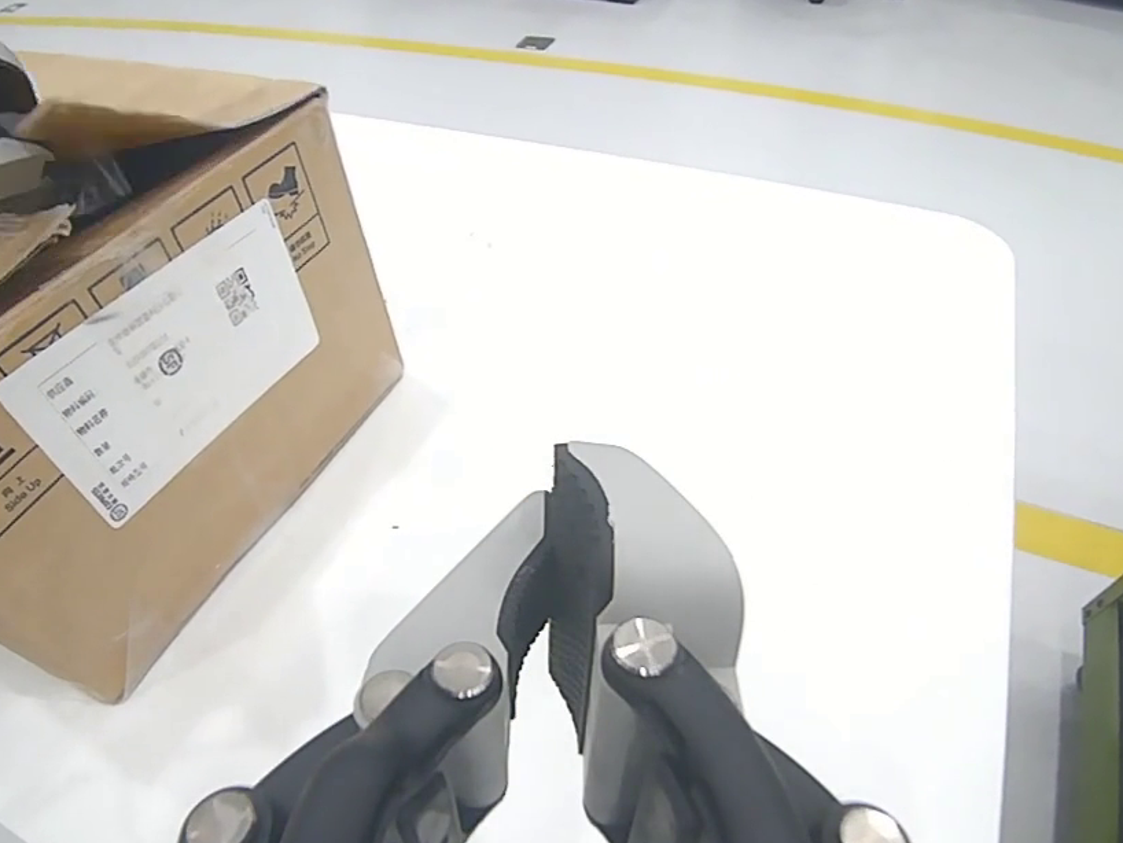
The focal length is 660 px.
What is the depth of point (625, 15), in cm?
237.3
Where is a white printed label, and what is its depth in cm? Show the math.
Location: (150, 378)
Edges: (52, 459), (298, 282)
Size in pixels = sqrt((298 - 52)^2 + (459 - 282)^2) = 303 px
Real size ≈ 12.7 cm
Depth = focal length * real size / size in pixels = 660 * 12.7 / 303 = 27.7 cm
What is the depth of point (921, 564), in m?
0.32
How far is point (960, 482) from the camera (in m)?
0.34
